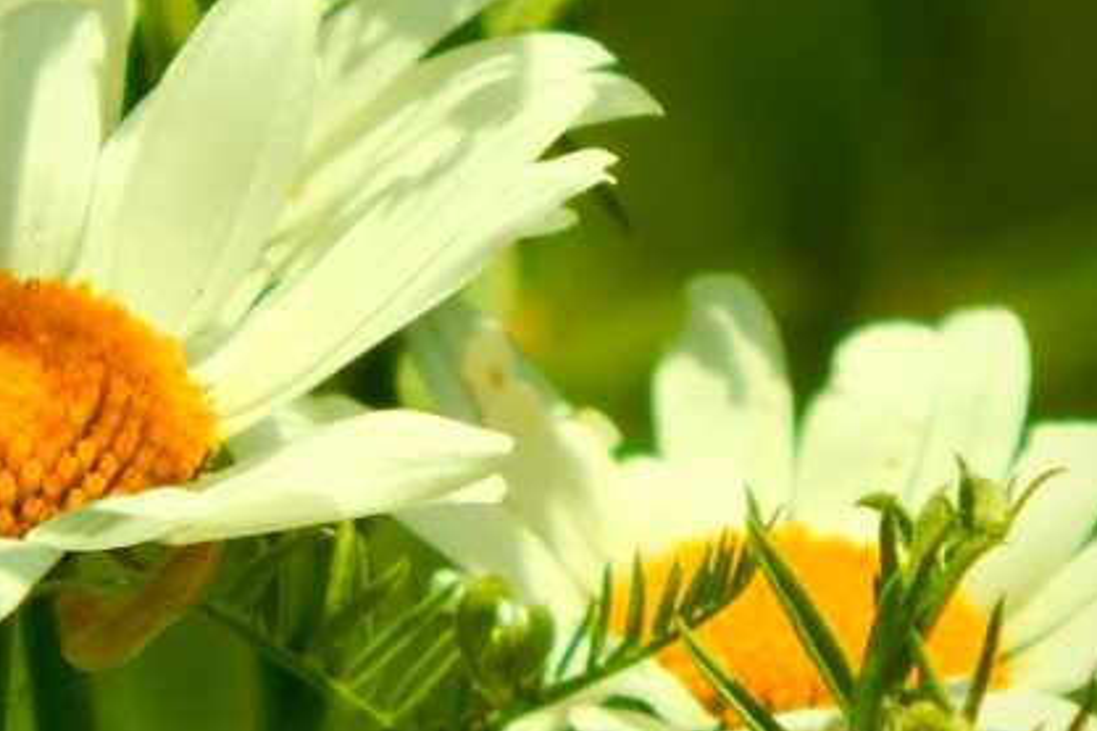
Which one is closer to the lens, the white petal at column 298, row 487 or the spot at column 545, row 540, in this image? The nearer one is the white petal at column 298, row 487.
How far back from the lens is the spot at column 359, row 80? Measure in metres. 0.209 m or so.
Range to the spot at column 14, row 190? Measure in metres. Maybe 0.211 m.
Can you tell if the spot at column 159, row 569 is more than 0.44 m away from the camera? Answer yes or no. No.
